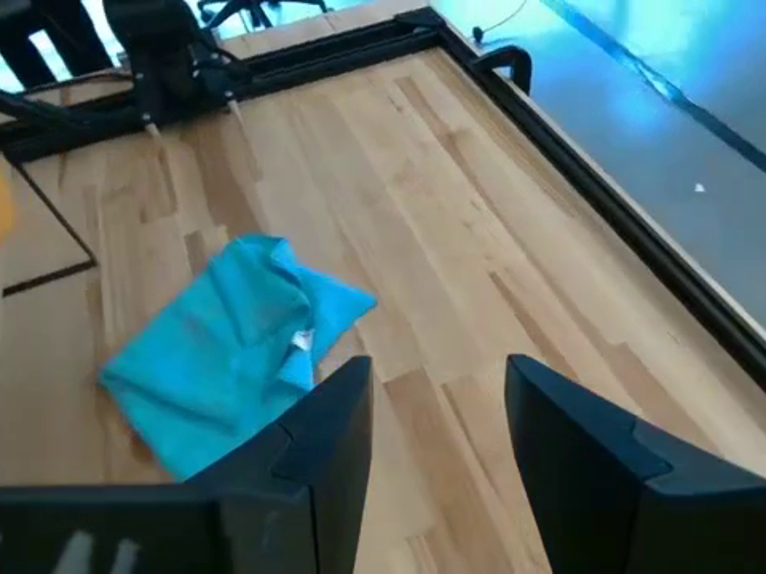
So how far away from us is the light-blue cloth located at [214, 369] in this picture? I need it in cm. Approx. 44.1 centimetres
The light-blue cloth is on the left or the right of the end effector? Left
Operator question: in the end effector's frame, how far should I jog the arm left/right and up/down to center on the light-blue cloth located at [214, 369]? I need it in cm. Left by 16.5 centimetres, down by 16.2 centimetres
